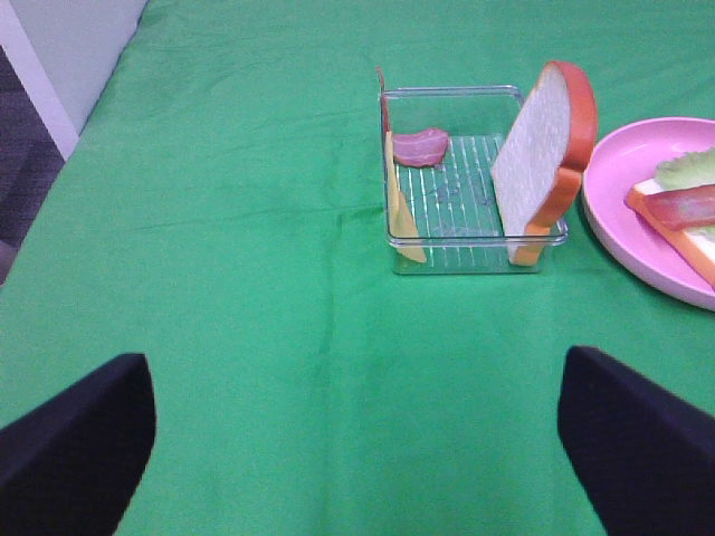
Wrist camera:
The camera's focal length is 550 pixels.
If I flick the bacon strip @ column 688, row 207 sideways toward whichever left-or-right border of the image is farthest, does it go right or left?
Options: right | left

left

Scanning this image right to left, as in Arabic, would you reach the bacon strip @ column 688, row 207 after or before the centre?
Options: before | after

before

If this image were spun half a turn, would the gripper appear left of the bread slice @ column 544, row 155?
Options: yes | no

no

